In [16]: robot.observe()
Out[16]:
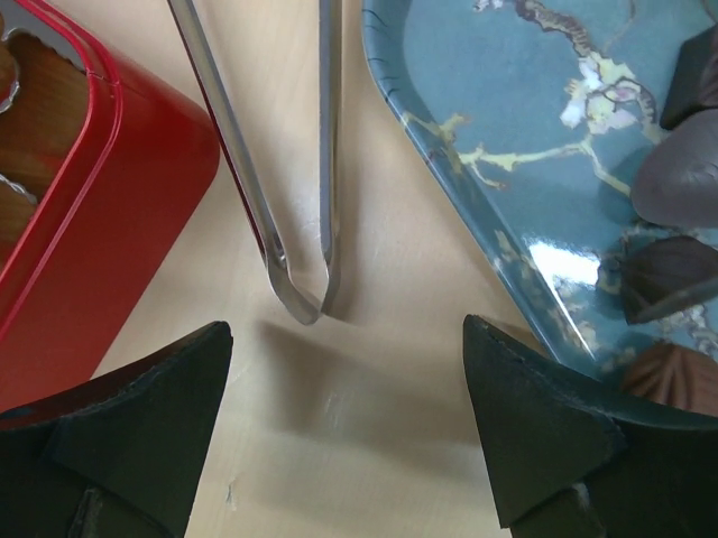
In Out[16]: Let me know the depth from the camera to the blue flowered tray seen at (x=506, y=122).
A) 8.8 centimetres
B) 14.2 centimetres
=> B
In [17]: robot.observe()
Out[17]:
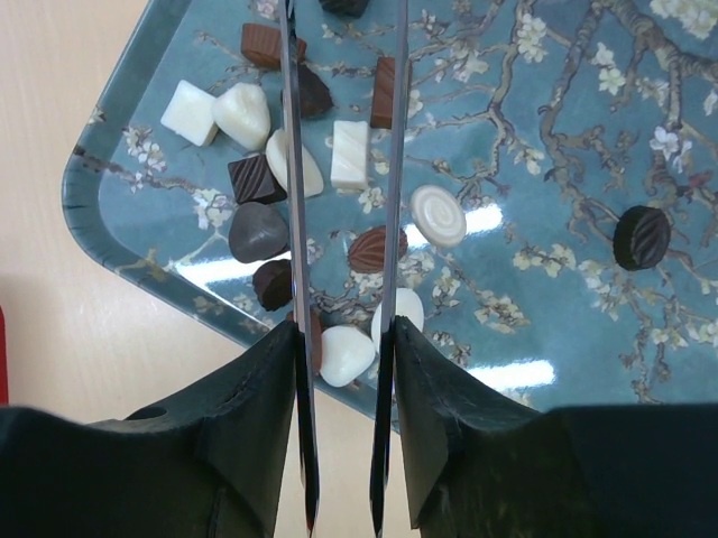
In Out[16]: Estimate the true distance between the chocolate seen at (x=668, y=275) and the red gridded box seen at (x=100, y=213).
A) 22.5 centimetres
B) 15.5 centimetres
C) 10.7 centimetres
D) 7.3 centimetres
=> B
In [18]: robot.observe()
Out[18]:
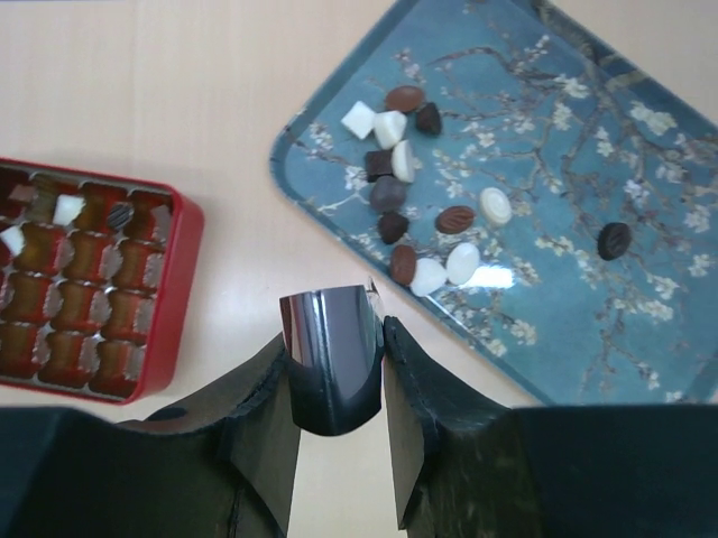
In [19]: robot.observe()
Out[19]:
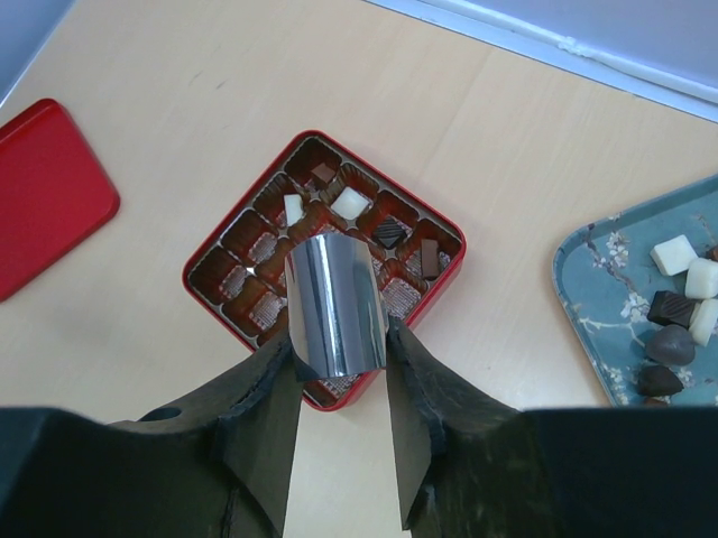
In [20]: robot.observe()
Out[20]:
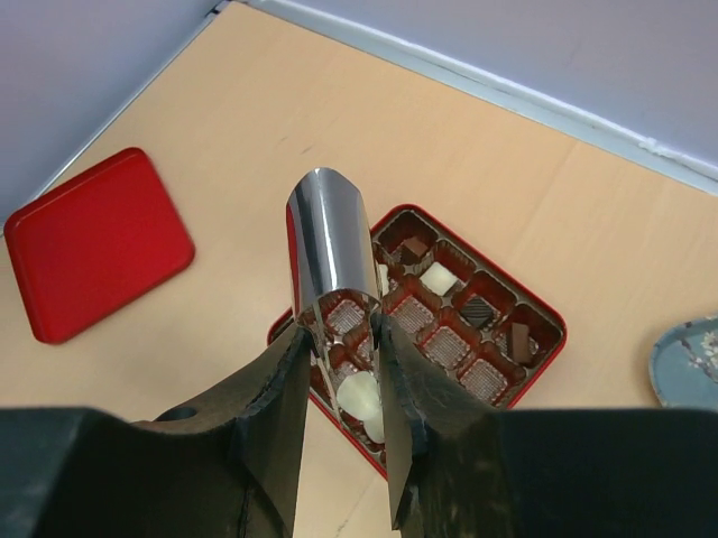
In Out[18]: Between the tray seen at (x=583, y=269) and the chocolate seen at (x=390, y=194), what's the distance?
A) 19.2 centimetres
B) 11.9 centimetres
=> A
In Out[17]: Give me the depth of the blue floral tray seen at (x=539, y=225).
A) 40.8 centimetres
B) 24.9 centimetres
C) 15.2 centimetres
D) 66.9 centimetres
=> B
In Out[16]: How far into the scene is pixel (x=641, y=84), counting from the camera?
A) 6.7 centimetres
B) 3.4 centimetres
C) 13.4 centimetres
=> C
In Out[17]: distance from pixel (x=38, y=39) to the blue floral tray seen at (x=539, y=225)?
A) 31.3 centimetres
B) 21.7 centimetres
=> A
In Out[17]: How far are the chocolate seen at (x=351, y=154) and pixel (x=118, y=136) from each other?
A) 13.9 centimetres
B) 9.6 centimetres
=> A
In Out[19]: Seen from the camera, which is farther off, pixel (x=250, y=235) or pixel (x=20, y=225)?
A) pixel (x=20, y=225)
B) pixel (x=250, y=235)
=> A
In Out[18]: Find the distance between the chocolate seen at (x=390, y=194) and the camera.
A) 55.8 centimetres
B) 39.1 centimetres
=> B
